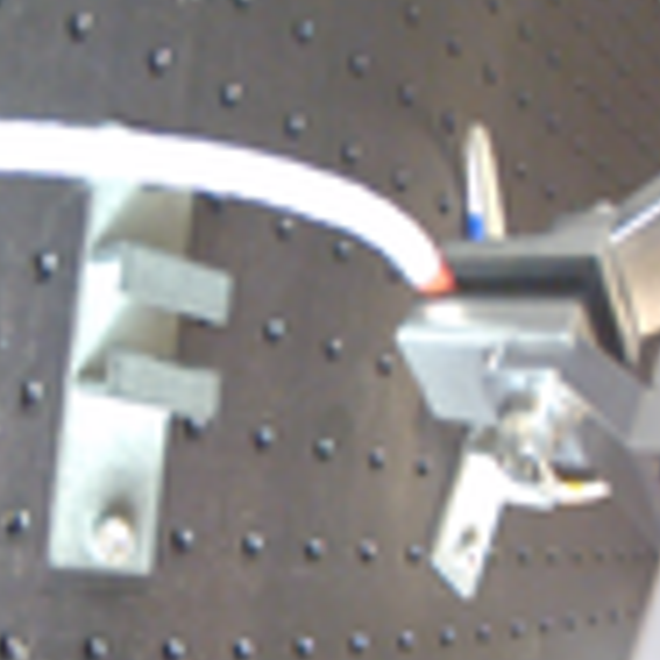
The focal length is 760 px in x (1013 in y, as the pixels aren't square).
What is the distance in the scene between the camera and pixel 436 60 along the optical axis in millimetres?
286

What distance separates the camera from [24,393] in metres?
0.182

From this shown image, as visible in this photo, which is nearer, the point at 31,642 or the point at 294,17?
the point at 31,642

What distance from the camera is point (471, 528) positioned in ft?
0.963

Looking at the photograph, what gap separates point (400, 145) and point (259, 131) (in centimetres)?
6.4

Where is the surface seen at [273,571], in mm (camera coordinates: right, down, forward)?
(-18, 57, 233)

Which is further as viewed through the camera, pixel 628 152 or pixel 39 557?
pixel 628 152

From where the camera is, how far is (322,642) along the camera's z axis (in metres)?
0.246

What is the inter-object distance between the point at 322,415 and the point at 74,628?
0.096 metres

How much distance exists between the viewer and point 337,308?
25.1 cm

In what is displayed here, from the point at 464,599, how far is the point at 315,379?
0.105 meters

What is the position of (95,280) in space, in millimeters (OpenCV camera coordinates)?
(-62, -10, 193)

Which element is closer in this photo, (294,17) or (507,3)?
(294,17)

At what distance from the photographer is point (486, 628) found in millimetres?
308

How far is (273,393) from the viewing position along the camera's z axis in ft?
0.765

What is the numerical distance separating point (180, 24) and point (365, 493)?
0.132 metres

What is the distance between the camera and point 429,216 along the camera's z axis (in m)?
0.282
